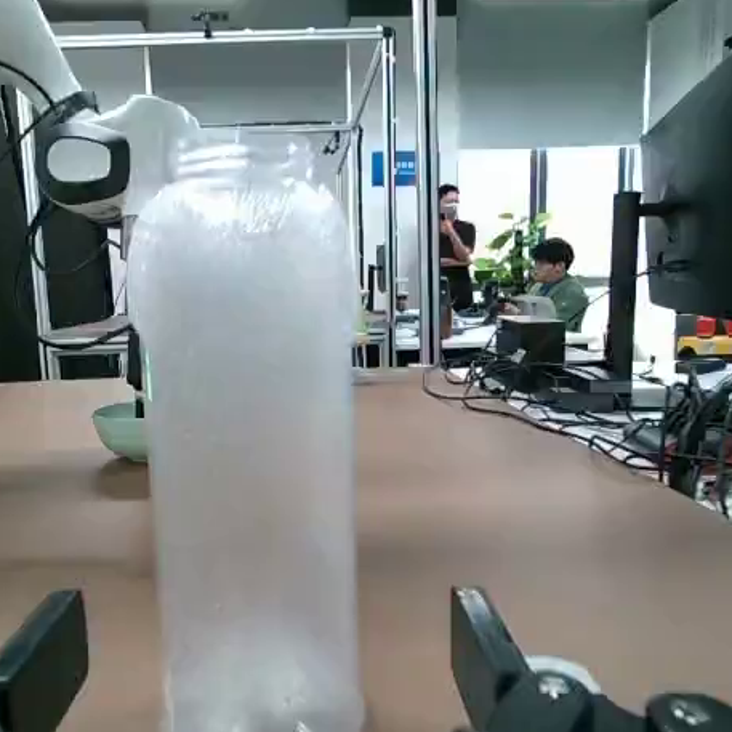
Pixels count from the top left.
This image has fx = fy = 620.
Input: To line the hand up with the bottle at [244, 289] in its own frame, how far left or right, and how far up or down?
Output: left: 1.3 cm and up: 7.7 cm
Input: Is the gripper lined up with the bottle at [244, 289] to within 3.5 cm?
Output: no
